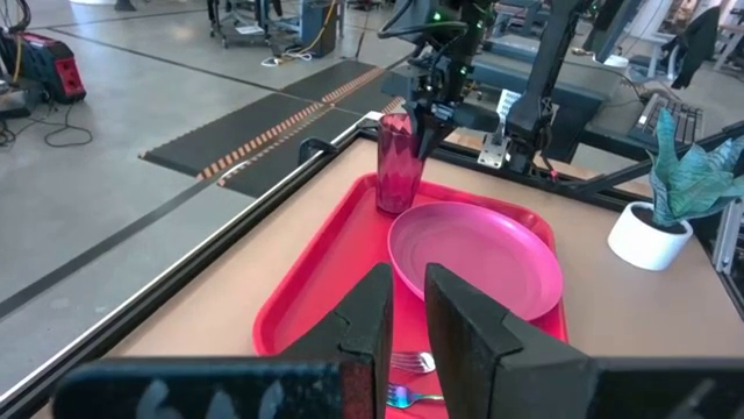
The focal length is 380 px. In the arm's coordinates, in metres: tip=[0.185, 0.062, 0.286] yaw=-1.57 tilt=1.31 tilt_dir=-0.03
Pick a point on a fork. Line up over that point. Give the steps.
Fork: at (401, 396)
Where the gripper would land: below the image
Gap right in the image ≈ 0.053 m
Gap up in the image ≈ 0.133 m
Image right, in the arm's axes = (cos(yaw), sin(yaw)) = (cos(-1.57), sin(-1.57)) = (0.001, -1.000)
Image up, in the arm's axes = (-sin(yaw), cos(yaw)) = (1.000, 0.001)
Move = gap right × image right + gap up × image up = 0.053 × (0.001, -1.000) + 0.133 × (1.000, 0.001) = (0.133, -0.053) m
Target = tip + move = (0.185, 0.062) + (0.133, -0.053) = (0.318, 0.009) m
Length of the move = √(0.133² + (-0.053)²) = 0.143 m
Lined up before moving (within 0.02 m)? 0.143 ≥ 0.02, so no
